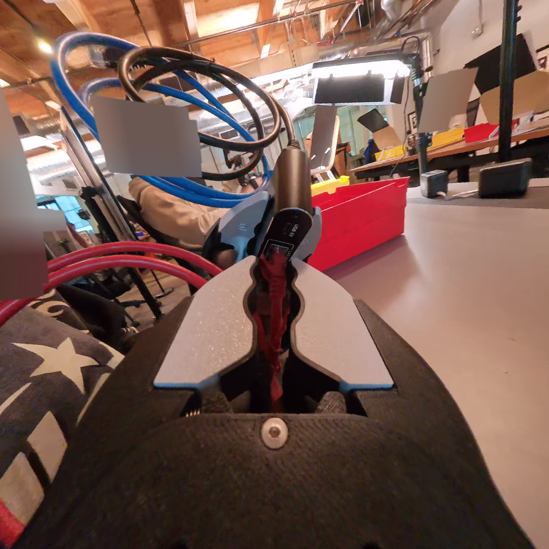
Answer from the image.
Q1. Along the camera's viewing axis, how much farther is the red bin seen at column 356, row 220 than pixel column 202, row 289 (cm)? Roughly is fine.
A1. around 29 centimeters

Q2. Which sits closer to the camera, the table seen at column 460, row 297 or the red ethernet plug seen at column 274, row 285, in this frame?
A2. the red ethernet plug

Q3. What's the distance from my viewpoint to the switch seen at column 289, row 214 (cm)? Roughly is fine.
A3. around 12 centimeters

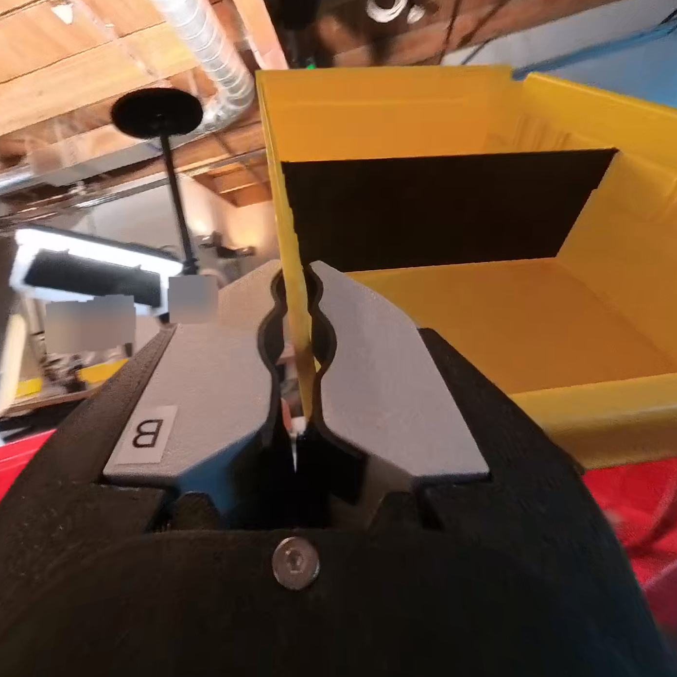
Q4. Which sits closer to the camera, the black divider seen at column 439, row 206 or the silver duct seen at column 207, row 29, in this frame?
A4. the black divider

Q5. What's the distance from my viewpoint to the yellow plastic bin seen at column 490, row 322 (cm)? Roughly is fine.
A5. around 23 centimeters

